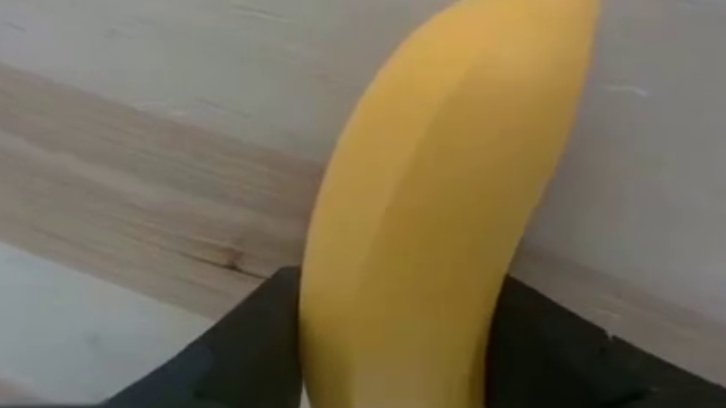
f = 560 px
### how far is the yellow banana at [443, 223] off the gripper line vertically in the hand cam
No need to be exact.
Up: 0.02 m

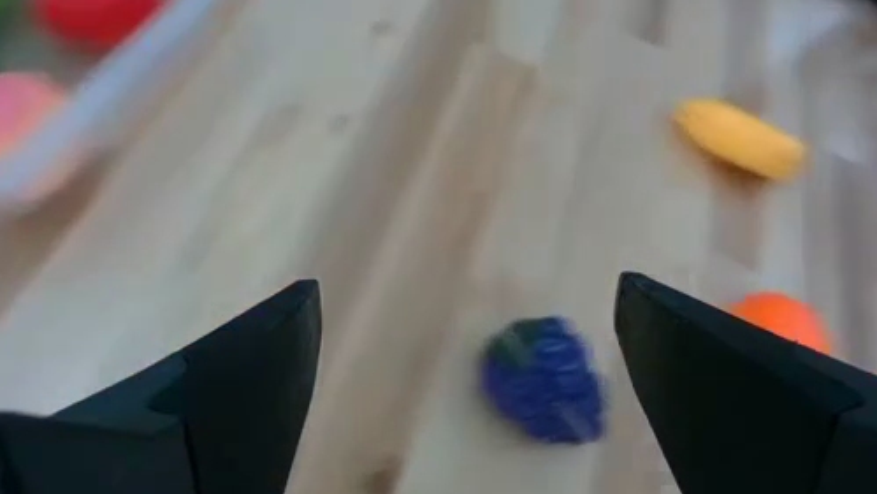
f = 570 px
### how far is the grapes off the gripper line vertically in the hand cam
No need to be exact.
Down: 0.09 m

